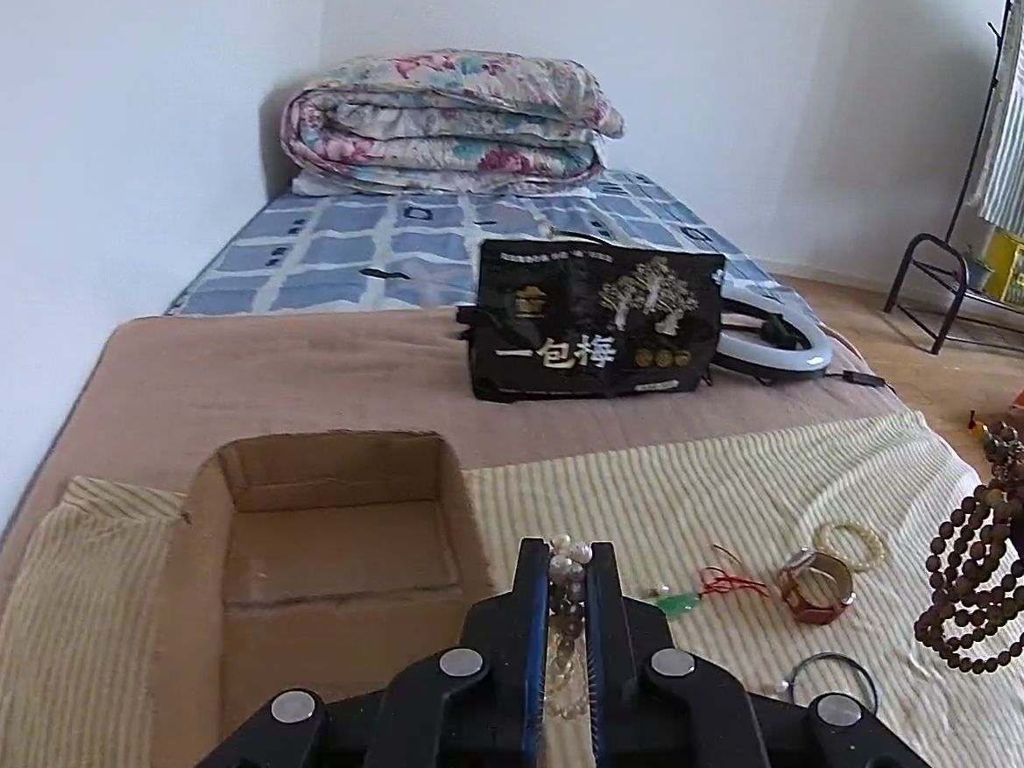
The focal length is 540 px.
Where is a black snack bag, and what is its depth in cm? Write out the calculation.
Position in the image: (568, 316)
Edges: (596, 241), (596, 396)
Size in the image = 396 - 241 = 155 px
Actual size ~ 14.5 cm
Depth = focal length * actual size / size in the image = 540 * 14.5 / 155 = 50.5 cm
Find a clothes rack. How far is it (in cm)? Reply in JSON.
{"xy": [947, 272], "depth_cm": 169.9}
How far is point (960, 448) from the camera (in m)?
1.158
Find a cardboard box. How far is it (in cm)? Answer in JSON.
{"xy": [324, 561], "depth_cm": 31.4}
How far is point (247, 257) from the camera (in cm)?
73.8
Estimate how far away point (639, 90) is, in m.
1.447
